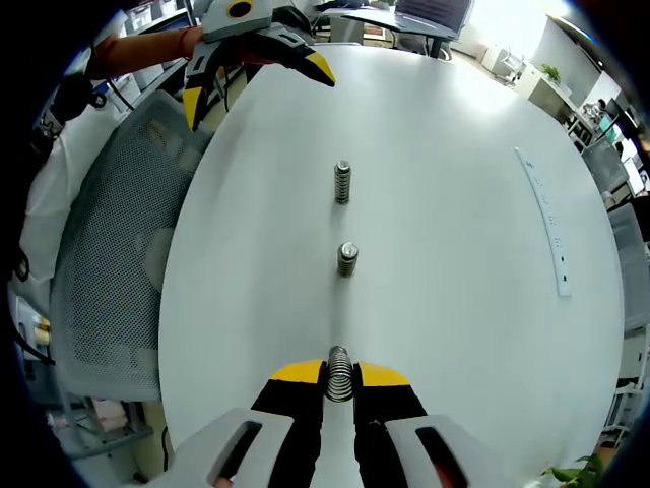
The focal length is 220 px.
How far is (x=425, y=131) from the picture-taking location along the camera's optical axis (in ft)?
0.901

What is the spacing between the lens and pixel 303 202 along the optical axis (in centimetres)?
23.6

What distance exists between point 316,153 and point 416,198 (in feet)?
0.464

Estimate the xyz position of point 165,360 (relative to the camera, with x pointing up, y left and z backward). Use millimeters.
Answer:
(-124, 210, -182)

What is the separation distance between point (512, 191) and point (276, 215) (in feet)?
1.166

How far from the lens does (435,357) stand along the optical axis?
0.187 metres

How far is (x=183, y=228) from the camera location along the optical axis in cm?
23.0

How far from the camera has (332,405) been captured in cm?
17.5

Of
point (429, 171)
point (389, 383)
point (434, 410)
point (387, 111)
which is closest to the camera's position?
point (389, 383)

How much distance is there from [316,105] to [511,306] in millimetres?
416

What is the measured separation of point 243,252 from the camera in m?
0.220

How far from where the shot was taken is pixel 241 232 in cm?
22.7

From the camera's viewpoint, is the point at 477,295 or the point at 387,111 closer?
the point at 477,295

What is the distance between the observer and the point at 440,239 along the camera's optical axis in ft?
0.730

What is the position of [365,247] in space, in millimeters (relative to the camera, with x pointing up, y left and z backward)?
(12, -31, -220)

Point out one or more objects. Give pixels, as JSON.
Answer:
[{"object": "grey mesh office chair", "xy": [112, 255]}]

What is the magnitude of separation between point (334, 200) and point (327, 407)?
218mm
